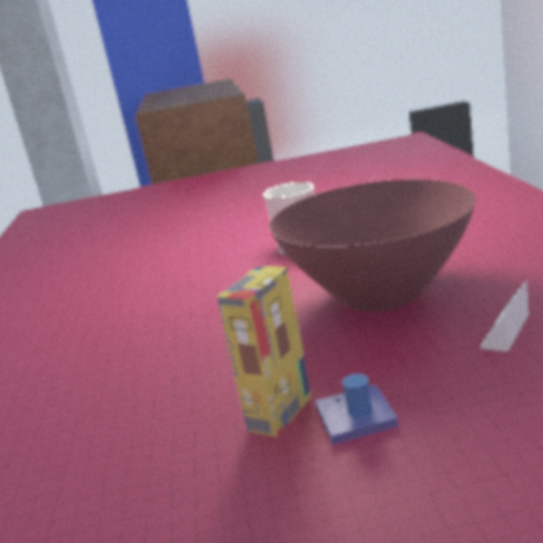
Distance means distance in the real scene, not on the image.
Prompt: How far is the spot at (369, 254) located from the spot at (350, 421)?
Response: 19.7 centimeters

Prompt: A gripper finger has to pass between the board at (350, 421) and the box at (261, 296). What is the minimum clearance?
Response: 1.5 centimeters

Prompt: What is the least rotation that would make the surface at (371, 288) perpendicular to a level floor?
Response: 37 degrees

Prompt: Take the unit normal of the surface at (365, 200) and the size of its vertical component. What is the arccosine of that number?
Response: 65 degrees

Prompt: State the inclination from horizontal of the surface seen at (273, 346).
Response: 90 degrees

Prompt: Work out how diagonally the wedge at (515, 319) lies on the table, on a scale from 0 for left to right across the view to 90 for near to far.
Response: 57 degrees

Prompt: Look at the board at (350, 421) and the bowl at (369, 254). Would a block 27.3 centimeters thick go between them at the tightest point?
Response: no

